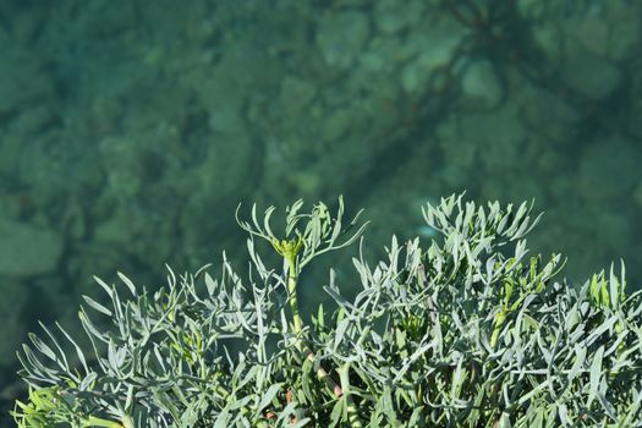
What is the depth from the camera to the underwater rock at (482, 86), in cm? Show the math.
Opposite edges: (485, 59), (485, 107)
Actual size across the view: about 16.3 cm
Apparent size = 107 - 59 = 48 px
Focal length: about 980 px
Depth = focal length * actual size / apparent size = 980 * 16.3 / 48 = 332.8 cm
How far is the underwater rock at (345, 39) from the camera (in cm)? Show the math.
Opposite edges: (344, 11), (343, 67)
Actual size across the view: about 19.7 cm
Apparent size = sqrt((344 - 343)^2 + (67 - 11)^2) = 56 px
Depth = focal length * actual size / apparent size = 980 * 19.7 / 56 = 344.8 cm
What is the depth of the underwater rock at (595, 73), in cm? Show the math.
Opposite edges: (565, 61), (616, 89)
Actual size across the view: about 20.5 cm
Apparent size = sqrt((616 - 565)^2 + (89 - 61)^2) = 58 px
Depth = focal length * actual size / apparent size = 980 * 20.5 / 58 = 346.4 cm
